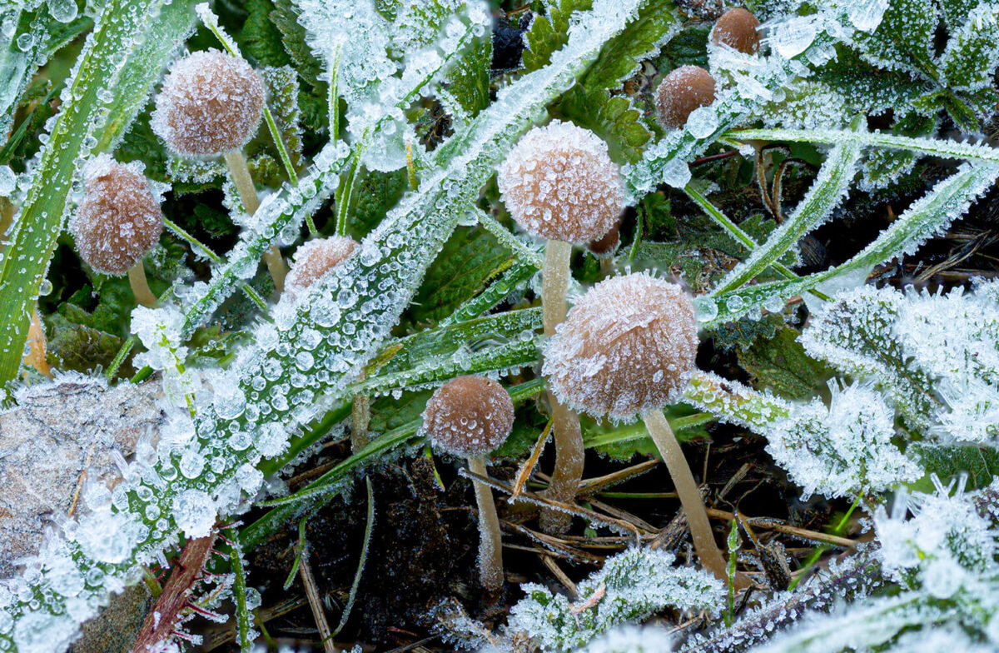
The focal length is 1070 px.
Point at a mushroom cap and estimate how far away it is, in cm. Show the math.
Location: (623, 347)
Edges: (555, 395), (689, 299)
Apparent span = √((689 - 555)² + (395 - 299)²) = 165 px
True span ≈ 1.8 cm
Depth = focal length × true span / apparent span = 1070 × 1.8 / 165 = 11.7 cm
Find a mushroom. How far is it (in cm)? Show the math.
Location: (564, 216)
Edges: (560, 123), (564, 531)
Apparent span = √((564 - 560)² + (531 - 123)²) = 408 px
True span ≈ 4.8 cm
Depth = focal length × true span / apparent span = 1070 × 4.8 / 408 = 12.6 cm
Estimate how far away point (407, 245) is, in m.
0.150
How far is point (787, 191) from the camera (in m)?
0.185
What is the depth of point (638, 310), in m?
0.118
